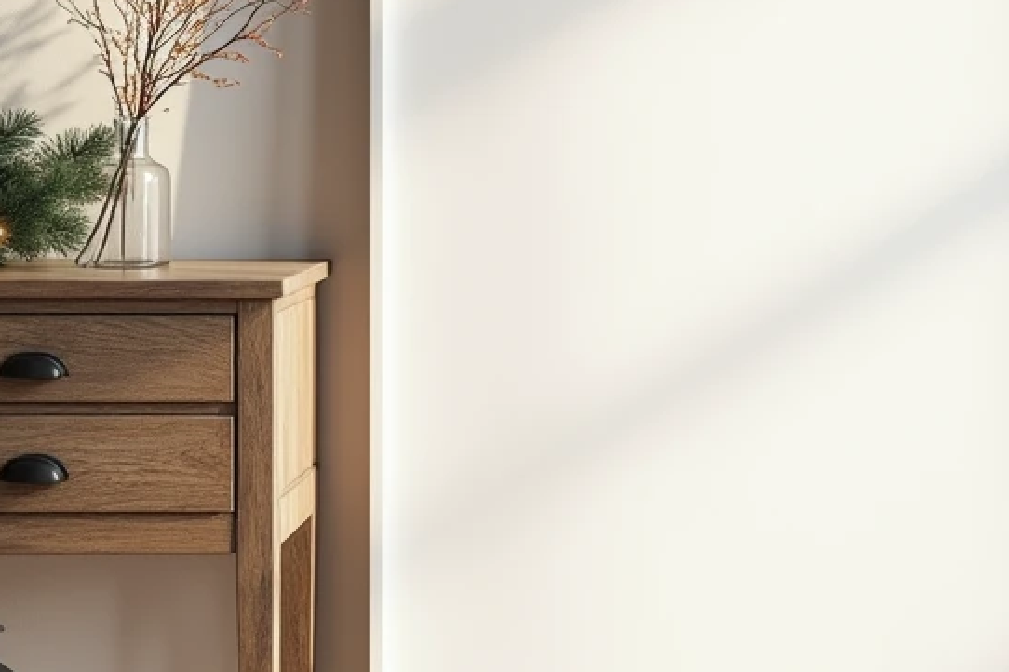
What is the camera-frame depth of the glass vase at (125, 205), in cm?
285.7
